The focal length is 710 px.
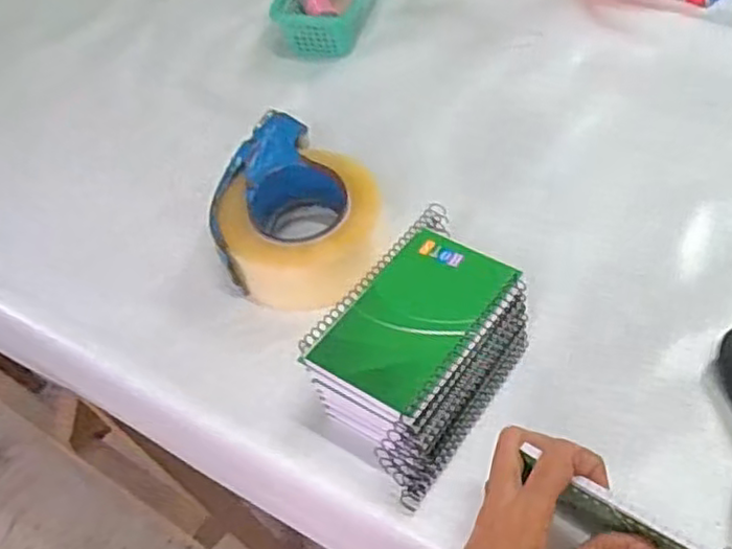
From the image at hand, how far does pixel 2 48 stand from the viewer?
805 millimetres

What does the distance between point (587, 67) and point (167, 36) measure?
1.437 ft

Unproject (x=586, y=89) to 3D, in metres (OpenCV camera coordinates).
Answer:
(0.211, -0.170, 0.673)

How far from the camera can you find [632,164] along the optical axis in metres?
0.608

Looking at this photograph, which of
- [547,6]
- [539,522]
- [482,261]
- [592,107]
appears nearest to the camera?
[539,522]

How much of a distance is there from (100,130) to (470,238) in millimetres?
364

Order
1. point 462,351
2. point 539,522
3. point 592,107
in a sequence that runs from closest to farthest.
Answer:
point 539,522
point 462,351
point 592,107

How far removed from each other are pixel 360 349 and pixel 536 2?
496 millimetres

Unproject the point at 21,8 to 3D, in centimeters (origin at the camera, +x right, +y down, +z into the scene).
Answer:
(-34.9, -26.8, 85.4)

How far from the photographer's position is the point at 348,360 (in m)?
0.453

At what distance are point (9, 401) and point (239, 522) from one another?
45.5cm

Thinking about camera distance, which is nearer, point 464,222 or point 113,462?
point 464,222

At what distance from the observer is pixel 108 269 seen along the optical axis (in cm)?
64.1

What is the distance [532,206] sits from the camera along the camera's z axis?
599mm

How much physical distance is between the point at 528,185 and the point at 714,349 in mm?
216

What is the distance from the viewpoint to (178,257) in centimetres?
62.8

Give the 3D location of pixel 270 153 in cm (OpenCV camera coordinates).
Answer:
(-7.0, -9.2, 60.2)

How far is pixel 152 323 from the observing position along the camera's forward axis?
0.612 metres

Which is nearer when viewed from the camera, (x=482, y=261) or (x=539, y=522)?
(x=539, y=522)

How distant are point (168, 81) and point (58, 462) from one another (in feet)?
2.895

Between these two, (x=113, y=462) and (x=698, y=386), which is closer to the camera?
(x=698, y=386)

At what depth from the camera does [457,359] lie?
0.429 meters

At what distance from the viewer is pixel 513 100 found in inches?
27.00
